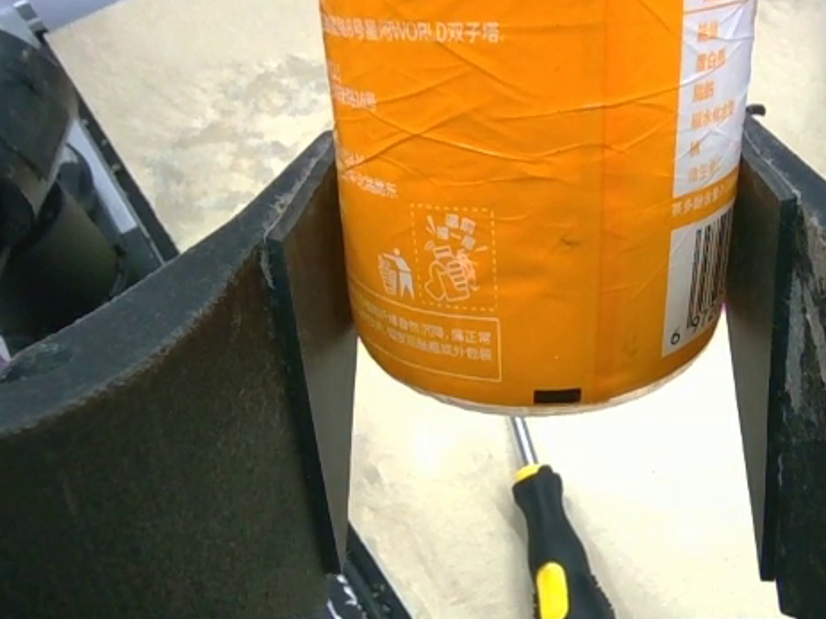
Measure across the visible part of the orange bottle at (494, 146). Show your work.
Actual size: about 5.5 cm
Endpoints: (338, 146), (739, 146)
Size in pixels = 739 - 338 = 401 px
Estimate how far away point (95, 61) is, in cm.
53.3
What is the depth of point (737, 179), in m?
0.113
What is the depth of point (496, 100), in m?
0.091
